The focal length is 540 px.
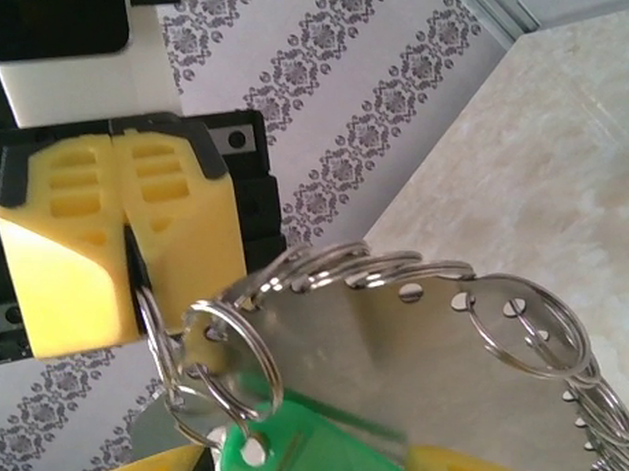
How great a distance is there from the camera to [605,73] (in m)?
0.52

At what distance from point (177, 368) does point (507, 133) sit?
1.855ft

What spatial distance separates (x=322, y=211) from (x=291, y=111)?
0.14m

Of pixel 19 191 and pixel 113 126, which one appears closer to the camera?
pixel 19 191

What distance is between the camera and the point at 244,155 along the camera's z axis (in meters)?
0.19

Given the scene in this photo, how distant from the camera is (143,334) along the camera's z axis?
0.331 feet

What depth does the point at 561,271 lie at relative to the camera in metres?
0.40

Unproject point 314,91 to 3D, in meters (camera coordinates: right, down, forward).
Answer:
(0.000, -0.194, 0.742)

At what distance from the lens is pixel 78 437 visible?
0.77 m

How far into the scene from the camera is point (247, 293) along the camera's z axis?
0.318 feet

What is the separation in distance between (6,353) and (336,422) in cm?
24.3

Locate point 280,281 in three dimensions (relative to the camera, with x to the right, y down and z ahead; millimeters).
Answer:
(-6, 8, 97)

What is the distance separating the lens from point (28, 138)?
0.510 ft

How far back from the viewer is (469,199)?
22.64 inches

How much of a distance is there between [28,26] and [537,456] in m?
0.17

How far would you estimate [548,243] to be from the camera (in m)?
0.43

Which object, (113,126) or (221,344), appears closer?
(221,344)

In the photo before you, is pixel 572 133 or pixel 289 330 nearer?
pixel 289 330

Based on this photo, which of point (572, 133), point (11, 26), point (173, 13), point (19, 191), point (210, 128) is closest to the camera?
point (19, 191)

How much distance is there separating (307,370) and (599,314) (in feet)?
1.03

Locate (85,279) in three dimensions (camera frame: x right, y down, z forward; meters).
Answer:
(-0.043, 0.008, 0.100)

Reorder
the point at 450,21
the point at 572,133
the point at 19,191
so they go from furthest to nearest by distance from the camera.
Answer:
the point at 450,21 > the point at 572,133 > the point at 19,191

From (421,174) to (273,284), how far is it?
2.115 feet
